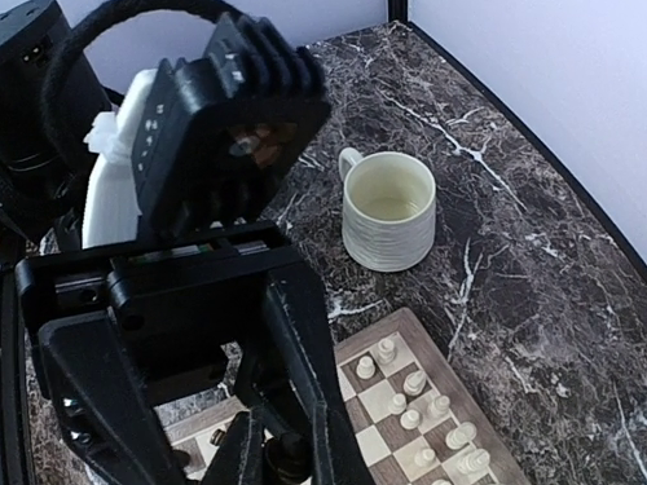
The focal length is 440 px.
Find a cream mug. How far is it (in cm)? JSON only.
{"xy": [388, 232], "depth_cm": 40.2}
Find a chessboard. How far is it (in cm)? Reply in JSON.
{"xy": [436, 458], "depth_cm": 31.0}
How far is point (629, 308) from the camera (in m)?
0.372
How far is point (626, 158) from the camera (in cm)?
40.7
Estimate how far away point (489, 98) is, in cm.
60.2
